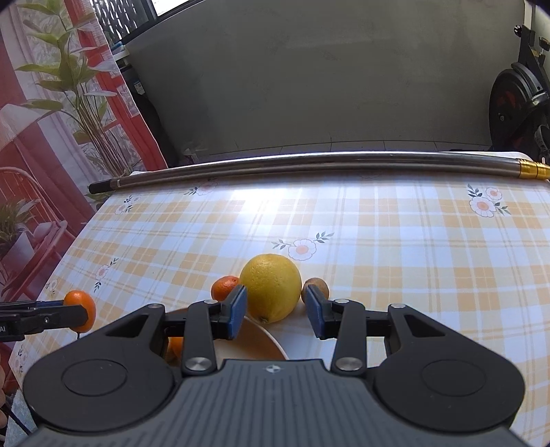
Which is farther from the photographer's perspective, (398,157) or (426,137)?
(426,137)

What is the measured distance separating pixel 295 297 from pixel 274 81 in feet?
4.178

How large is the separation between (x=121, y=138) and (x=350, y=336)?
3.355ft

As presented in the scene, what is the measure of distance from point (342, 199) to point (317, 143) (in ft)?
3.864

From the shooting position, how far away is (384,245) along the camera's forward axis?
0.250 m

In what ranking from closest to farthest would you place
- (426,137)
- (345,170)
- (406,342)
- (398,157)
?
(406,342) → (398,157) → (345,170) → (426,137)

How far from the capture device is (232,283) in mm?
234

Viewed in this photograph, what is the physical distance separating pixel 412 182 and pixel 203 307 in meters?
0.312

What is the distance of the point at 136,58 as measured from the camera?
119.7 cm

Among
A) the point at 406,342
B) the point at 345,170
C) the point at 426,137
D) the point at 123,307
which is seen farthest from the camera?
the point at 426,137

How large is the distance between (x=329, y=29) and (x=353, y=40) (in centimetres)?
12.5

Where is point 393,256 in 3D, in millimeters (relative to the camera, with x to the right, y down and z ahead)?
(120, 30, 237)

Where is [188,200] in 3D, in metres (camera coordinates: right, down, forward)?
(-0.143, -0.045, 0.414)

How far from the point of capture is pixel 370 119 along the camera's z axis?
119.1cm

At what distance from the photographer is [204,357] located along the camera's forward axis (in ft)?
0.191

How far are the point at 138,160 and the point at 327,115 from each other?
3.126ft

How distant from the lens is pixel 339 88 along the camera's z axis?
44.12 inches

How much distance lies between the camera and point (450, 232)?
23.2 cm

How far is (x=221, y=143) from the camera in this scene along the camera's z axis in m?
1.562

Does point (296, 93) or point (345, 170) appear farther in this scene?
point (296, 93)

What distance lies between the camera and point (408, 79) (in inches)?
37.79

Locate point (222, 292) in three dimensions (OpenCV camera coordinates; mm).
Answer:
(-47, 61, 231)

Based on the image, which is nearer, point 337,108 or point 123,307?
point 123,307
